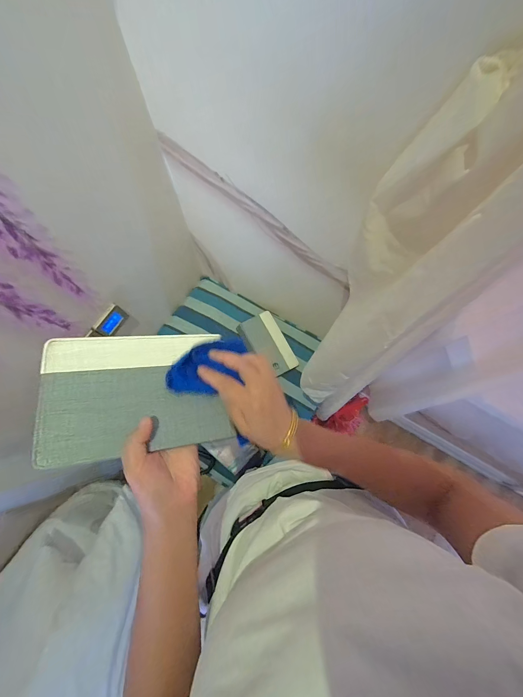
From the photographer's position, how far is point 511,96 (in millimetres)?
212

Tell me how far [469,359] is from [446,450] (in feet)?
2.821

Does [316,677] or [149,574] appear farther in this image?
[149,574]

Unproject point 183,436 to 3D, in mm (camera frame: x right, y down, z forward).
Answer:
(-81, 93, 283)

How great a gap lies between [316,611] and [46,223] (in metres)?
0.633

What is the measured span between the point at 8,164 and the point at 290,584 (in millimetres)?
612

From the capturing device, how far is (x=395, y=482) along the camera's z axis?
0.310 m

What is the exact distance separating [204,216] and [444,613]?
32.12 inches

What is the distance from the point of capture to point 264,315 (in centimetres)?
96.4

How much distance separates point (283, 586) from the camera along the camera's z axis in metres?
0.198

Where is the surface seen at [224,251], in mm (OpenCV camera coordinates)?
(-118, -311, 861)

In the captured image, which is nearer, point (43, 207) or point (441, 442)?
point (43, 207)

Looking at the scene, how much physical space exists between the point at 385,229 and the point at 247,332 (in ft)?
2.018

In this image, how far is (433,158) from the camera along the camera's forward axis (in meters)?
0.290

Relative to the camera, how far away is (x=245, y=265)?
2.934 feet

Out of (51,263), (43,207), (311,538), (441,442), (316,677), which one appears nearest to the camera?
(316,677)

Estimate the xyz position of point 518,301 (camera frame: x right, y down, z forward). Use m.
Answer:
(0.449, -0.082, 0.471)

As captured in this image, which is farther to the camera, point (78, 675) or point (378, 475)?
point (78, 675)

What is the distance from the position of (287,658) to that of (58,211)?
66.4 centimetres

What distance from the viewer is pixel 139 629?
25.2 cm

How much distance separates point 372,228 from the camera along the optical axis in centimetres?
41.8

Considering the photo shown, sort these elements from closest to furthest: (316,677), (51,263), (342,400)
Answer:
(316,677), (51,263), (342,400)

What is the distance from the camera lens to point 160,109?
0.492m
